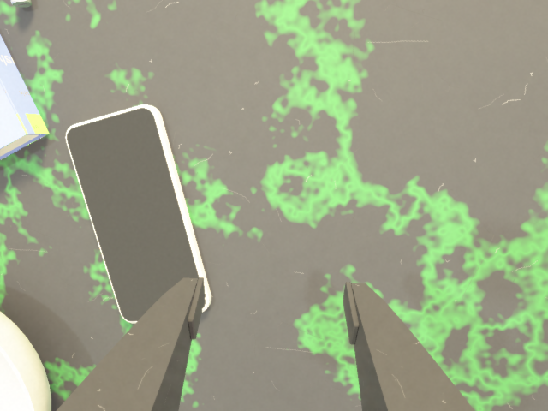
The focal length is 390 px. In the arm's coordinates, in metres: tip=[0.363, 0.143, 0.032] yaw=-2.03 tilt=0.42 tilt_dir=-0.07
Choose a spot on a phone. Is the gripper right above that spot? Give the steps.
Phone: at (135, 206)
Spot straight below the gripper: (303, 225)
Gap right in the image ≈ -0.113 m
Gap up in the image ≈ 0.007 m
Image right, in the arm's axes = (cos(yaw), sin(yaw)) = (cos(-2.03), sin(-2.03)) = (-0.443, -0.896)
Image up, in the arm's axes = (-sin(yaw), cos(yaw)) = (0.896, -0.443)
Move = gap right × image right + gap up × image up = -0.113 × (-0.443, -0.896) + 0.007 × (0.896, -0.443) = (0.056, 0.098) m
New position = tip + move = (0.363, 0.143) + (0.056, 0.098) = (0.419, 0.241) m
Length of the move = √(0.056² + 0.098²) = 0.113 m
Lined up (within 0.02 m)? 0.113 ≥ 0.02, so no
